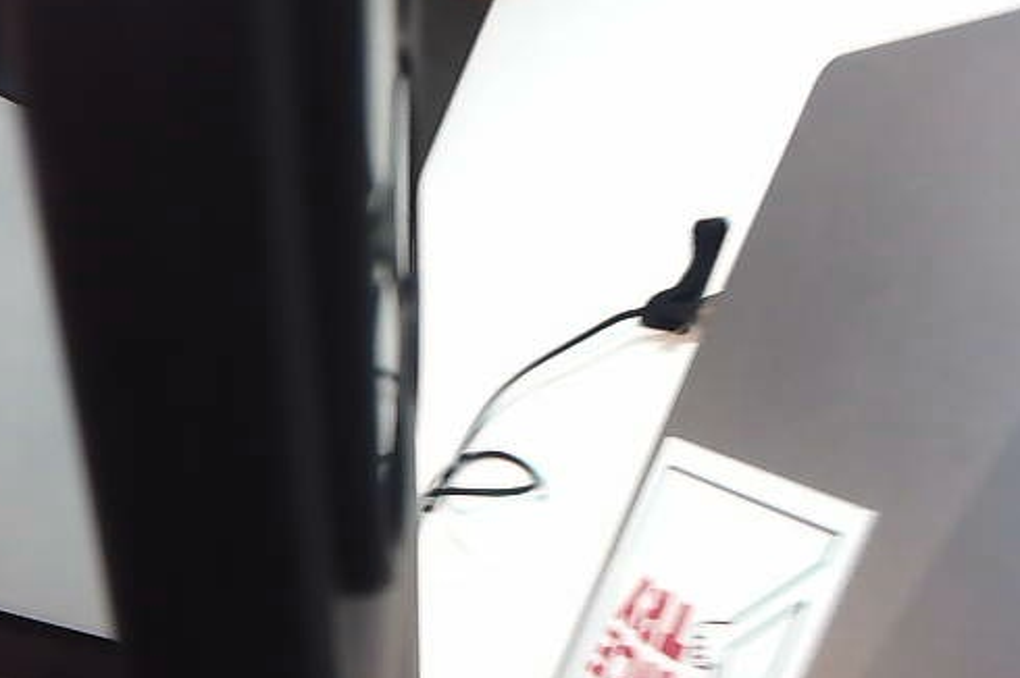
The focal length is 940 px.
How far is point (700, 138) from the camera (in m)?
0.409
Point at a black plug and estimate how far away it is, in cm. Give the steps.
Location: (671, 310)
Edges: (659, 330), (726, 222)
Span in pixels = √((726 - 659)² + (330 - 222)²) = 127 px
Real span ≈ 4.7 cm
Distance from the camera = focal length · real span / span in pixels = 940 · 4.7 / 127 = 34.8 cm
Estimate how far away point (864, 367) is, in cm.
24.4
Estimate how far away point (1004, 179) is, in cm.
22.6
